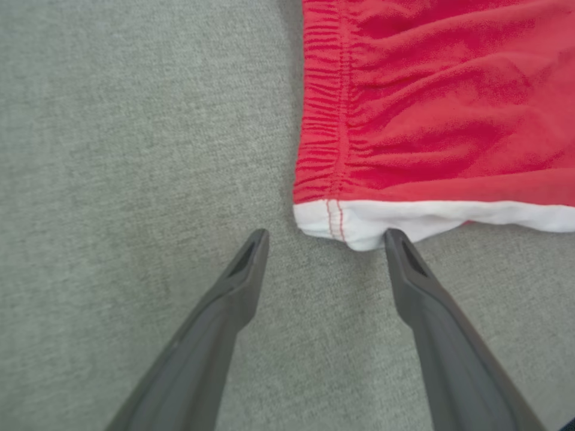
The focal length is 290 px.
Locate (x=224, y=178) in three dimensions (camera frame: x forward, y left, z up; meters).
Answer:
(0.108, 0.022, 0.013)

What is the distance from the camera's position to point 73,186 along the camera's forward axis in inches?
4.07

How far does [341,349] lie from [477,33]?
157 millimetres

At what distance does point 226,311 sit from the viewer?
0.238ft

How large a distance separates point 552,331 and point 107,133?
7.84 inches

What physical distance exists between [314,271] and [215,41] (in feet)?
0.335

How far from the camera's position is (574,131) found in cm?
12.7

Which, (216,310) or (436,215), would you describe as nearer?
(216,310)

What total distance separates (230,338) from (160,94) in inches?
3.59

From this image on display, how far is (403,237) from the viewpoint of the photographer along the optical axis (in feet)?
0.306

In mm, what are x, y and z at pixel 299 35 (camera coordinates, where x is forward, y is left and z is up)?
(128, -5, 80)

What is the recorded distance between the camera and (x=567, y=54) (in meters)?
0.138

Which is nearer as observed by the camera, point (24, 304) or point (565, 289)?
point (24, 304)

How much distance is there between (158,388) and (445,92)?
14.3cm

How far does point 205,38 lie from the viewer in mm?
124

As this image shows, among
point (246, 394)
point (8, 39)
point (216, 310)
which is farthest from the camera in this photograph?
point (8, 39)

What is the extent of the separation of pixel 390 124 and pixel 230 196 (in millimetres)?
70

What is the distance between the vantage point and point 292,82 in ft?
0.399

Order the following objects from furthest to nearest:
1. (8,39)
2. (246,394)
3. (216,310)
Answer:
(8,39) → (246,394) → (216,310)

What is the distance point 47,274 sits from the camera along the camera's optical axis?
0.096 meters

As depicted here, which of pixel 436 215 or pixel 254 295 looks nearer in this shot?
pixel 254 295

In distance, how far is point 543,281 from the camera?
0.400 ft

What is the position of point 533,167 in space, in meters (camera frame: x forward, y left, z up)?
(0.122, -0.113, 0.022)
